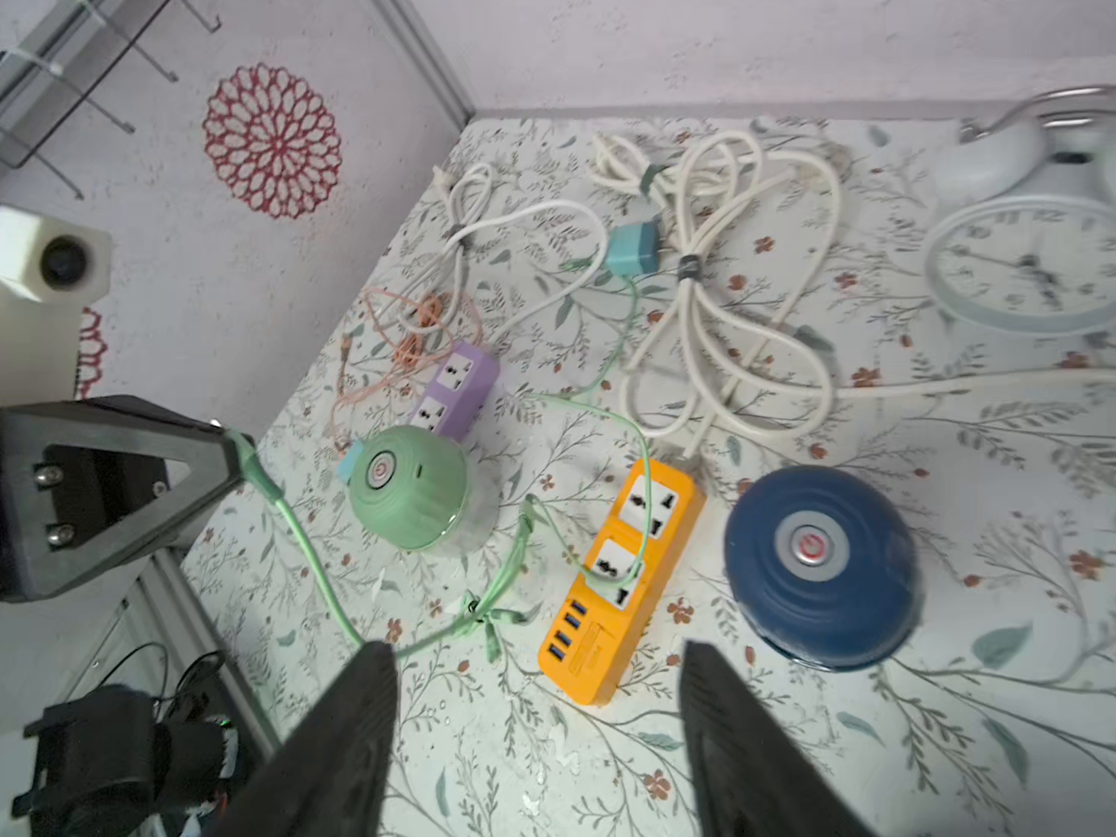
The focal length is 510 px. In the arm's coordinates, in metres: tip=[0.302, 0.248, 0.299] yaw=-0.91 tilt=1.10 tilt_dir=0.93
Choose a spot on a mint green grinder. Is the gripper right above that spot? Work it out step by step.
Mint green grinder: at (423, 498)
Spot straight below the gripper: (762, 721)
Offset right in the image ≈ -0.194 m
Offset up in the image ≈ 0.130 m
Image right, in the arm's axes = (cos(yaw), sin(yaw)) = (cos(-0.91), sin(-0.91)) = (0.614, -0.790)
Image up, in the arm's axes = (-sin(yaw), cos(yaw)) = (0.790, 0.614)
Move = offset right × image right + offset up × image up = -0.194 × (0.614, -0.790) + 0.130 × (0.790, 0.614) = (-0.016, 0.233) m
Goal = tip + move = (0.302, 0.248) + (-0.016, 0.233) = (0.286, 0.481) m
Length of the move = √((-0.016)² + 0.233²) = 0.234 m
Lined up (within 0.02 m)? 0.234 ≥ 0.02, so no
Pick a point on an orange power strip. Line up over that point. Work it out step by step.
Orange power strip: at (601, 619)
Spot straight below the gripper: (762, 721)
Offset right in the image ≈ -0.087 m
Offset up in the image ≈ 0.055 m
Image right, in the arm's axes = (cos(yaw), sin(yaw)) = (cos(-0.91), sin(-0.91)) = (0.614, -0.790)
Image up, in the arm's axes = (-sin(yaw), cos(yaw)) = (0.790, 0.614)
Move = offset right × image right + offset up × image up = -0.087 × (0.614, -0.790) + 0.055 × (0.790, 0.614) = (-0.010, 0.103) m
Goal = tip + move = (0.302, 0.248) + (-0.010, 0.103) = (0.292, 0.351) m
Length of the move = √((-0.010)² + 0.103²) = 0.103 m
Already lined up (within 0.02 m)? 0.103 ≥ 0.02, so no
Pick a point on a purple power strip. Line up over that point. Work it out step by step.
Purple power strip: at (464, 381)
Spot straight below the gripper: (762, 721)
Offset right in the image ≈ -0.216 m
Offset up in the image ≈ 0.269 m
Image right, in the arm's axes = (cos(yaw), sin(yaw)) = (cos(-0.91), sin(-0.91)) = (0.614, -0.790)
Image up, in the arm's axes = (-sin(yaw), cos(yaw)) = (0.790, 0.614)
Move = offset right × image right + offset up × image up = -0.216 × (0.614, -0.790) + 0.269 × (0.790, 0.614) = (0.080, 0.336) m
Goal = tip + move = (0.302, 0.248) + (0.080, 0.336) = (0.382, 0.584) m
Length of the move = √(0.080² + 0.336²) = 0.345 m
Already lined up (within 0.02 m)? 0.345 ≥ 0.02, so no
